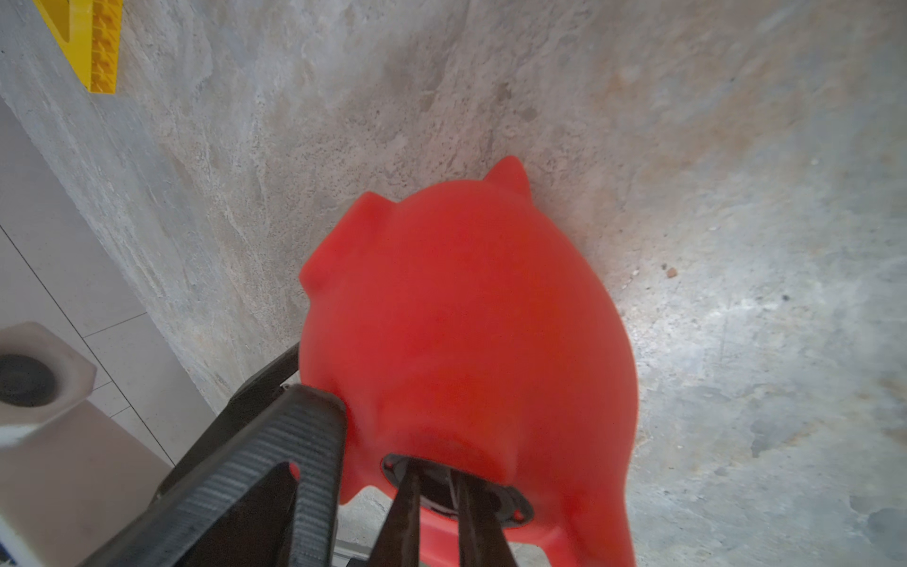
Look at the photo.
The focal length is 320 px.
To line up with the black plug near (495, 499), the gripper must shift right.
